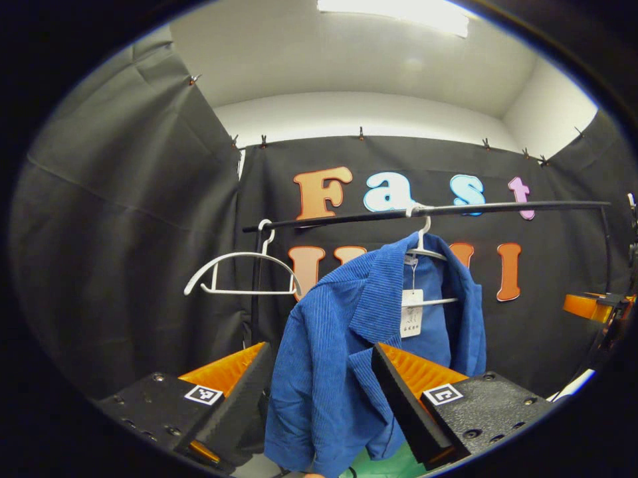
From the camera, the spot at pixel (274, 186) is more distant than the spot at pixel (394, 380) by 939 mm.
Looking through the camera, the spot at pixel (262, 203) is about 1031 mm away.
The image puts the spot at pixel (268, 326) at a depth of 933 mm.
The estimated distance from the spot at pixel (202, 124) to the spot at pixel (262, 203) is 542 mm.
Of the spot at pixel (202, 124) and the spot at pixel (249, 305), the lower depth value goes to the spot at pixel (202, 124).
